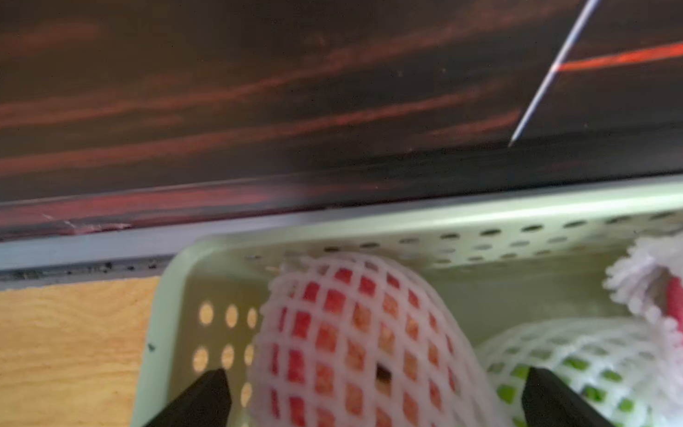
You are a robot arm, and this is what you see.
- the netted green apple at pixel (588, 355) range from camera (inches): 4.0
- point-to-point distance the netted green apple at pixel (588, 355)–the spot at pixel (474, 33) (inches): 4.2
- the spot at pixel (599, 351)-the spot at pixel (10, 348) closer to camera: spot at pixel (599, 351)
- camera depth of the spot at pixel (172, 198) (inches): 7.6
- nearer item, the spot at pixel (407, 101) vs the spot at pixel (550, 53): spot at pixel (550, 53)
